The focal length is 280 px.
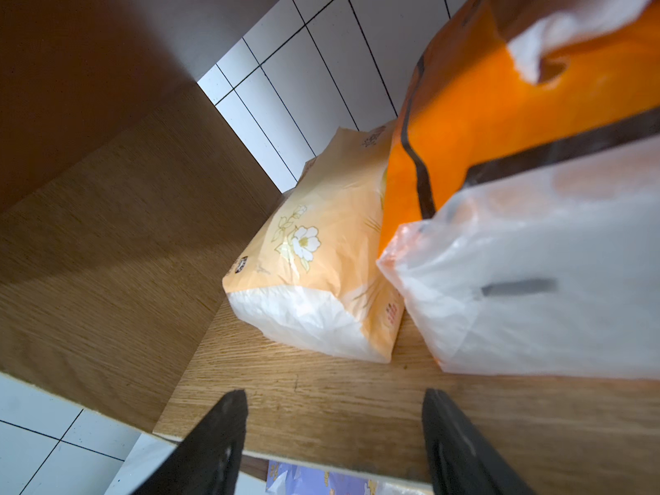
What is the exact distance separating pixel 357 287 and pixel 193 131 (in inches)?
10.18

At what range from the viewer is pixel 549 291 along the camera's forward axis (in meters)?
0.07

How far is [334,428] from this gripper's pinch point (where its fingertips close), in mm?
34

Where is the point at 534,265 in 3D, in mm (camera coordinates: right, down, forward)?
(50, 4, 67)

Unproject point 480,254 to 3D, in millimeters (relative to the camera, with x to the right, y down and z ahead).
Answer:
(39, 2, 71)

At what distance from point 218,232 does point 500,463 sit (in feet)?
0.88

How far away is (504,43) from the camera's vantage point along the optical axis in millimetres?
75

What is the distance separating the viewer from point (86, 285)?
0.19m

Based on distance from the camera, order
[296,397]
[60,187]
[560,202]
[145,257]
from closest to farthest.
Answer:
[560,202], [296,397], [60,187], [145,257]

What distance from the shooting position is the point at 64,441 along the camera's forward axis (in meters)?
0.47

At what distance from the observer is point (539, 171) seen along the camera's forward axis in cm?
6.2

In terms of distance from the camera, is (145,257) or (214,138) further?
(214,138)

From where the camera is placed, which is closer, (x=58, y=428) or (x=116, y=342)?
(x=116, y=342)

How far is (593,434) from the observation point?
0.241 ft

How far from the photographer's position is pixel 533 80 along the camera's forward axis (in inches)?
2.65

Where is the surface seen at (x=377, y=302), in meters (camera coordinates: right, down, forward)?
(0.020, 0.022, 0.118)

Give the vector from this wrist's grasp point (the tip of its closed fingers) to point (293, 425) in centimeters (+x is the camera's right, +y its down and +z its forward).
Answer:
(-2.1, 2.9, 3.8)

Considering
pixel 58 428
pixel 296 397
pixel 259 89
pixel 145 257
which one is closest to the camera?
pixel 296 397

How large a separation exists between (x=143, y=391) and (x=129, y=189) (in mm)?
140

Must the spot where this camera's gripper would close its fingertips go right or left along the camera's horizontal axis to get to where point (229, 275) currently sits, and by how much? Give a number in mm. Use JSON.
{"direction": "left", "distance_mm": 64}

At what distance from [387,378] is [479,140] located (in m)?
0.09

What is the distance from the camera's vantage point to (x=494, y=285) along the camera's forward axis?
0.07 meters

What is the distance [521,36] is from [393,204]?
53 millimetres

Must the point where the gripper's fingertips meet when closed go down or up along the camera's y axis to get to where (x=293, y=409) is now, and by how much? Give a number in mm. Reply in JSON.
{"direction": "down", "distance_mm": 25}

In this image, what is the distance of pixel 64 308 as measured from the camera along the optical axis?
17.5 centimetres

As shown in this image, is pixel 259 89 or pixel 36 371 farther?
pixel 259 89

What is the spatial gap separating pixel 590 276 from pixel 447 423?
5.0 centimetres
